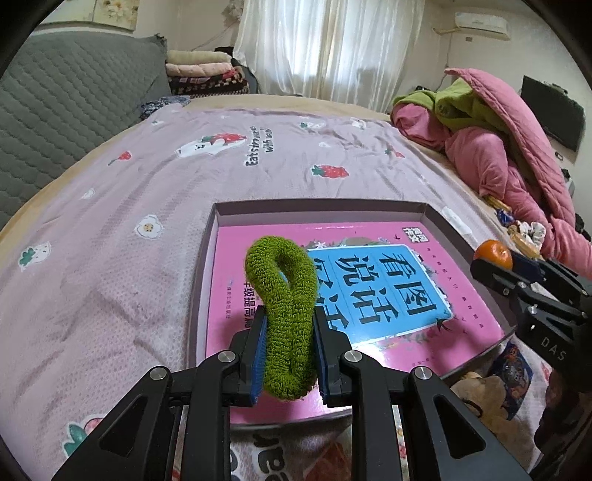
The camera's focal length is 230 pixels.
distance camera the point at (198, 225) It's roughly 0.255 metres from the lens.
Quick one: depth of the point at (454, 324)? It's 0.174 metres away.
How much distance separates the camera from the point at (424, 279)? That's 0.219 metres.
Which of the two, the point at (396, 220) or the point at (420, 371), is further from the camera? The point at (396, 220) is more distant.
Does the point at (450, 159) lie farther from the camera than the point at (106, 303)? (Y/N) Y
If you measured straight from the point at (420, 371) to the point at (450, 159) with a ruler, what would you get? approx 0.856 metres
